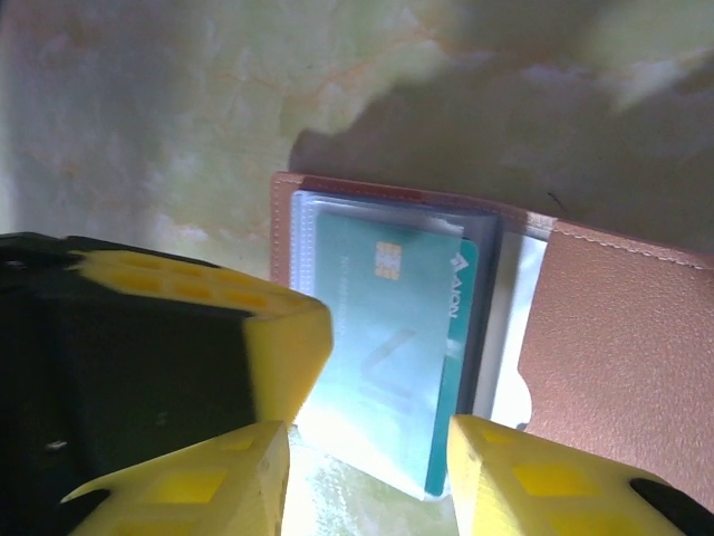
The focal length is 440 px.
Input: Depth reading at the teal card near 391,346? (in meters) Answer in JSON.
Output: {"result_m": 0.140}
Input: In this picture, how far from the camera is the holder near 625,335? (in meters) Answer in JSON.
Output: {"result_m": 0.117}
Input: Depth estimate for the surface at 653,322, please. (in meters) Answer in JSON.
Output: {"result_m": 0.113}
Input: Verify: the surface at 170,131 has smaller depth from the camera than the surface at 86,127. Answer in JSON.
Output: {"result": true}
Input: Hey, which is nearer the camera, the surface at 242,340 or the surface at 297,162? Answer in JSON.
Output: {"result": "surface at 242,340"}
Input: which is deeper the surface at 683,136 or the surface at 374,151
Answer in JSON.
Output: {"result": "surface at 374,151"}
